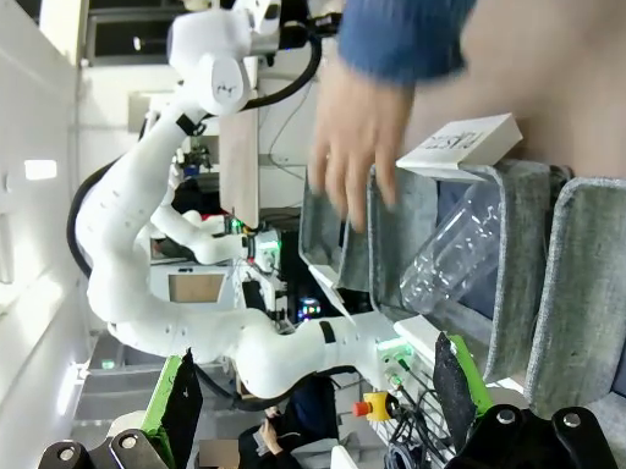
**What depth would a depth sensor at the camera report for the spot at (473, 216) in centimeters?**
51.1 cm

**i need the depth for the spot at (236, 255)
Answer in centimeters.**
220.8 cm

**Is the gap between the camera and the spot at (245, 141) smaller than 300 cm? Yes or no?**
yes

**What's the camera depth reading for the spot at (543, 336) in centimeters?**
32.3 cm

